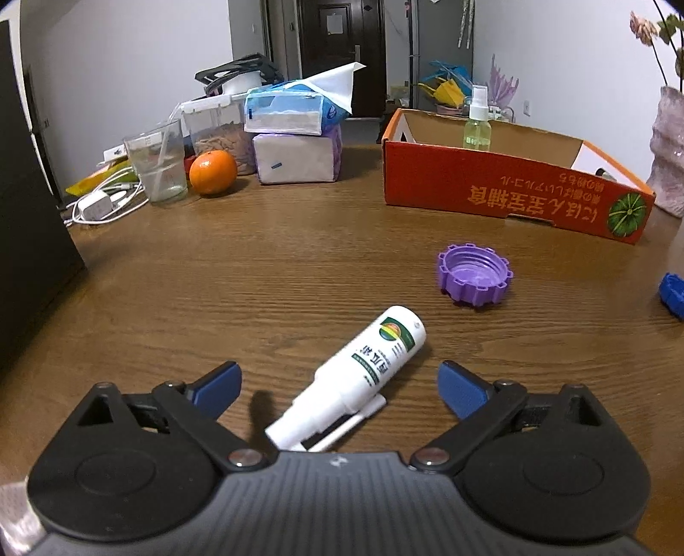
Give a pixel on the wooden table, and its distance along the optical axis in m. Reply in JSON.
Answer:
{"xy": [255, 265], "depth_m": 0.258}

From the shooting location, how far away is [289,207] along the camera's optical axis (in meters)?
0.336

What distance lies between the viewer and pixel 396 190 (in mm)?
314

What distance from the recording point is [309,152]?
0.363m

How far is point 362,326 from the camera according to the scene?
0.657ft

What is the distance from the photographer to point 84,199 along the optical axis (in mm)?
369

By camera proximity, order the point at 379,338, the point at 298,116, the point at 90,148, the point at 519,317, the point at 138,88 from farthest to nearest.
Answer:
the point at 90,148 → the point at 138,88 → the point at 298,116 → the point at 519,317 → the point at 379,338

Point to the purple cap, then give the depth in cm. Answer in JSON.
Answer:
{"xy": [473, 273], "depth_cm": 21.6}

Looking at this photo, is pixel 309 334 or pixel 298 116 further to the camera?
pixel 298 116

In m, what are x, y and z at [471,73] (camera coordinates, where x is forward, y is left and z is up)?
(2.273, -1.164, 1.843)

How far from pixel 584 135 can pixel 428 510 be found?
1.472 meters

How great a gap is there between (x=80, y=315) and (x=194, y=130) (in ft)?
1.001

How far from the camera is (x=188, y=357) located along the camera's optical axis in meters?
0.184

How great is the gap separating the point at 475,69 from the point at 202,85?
2.318 meters

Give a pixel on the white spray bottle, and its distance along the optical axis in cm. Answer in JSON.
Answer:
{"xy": [363, 376], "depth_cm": 14.2}

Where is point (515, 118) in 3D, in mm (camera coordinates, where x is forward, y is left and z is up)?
(1582, -1066, 988)

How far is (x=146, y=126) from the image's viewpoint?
2306 millimetres

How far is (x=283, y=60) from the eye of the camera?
320.1 centimetres

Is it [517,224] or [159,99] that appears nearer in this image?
[517,224]

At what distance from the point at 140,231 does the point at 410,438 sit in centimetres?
36.1
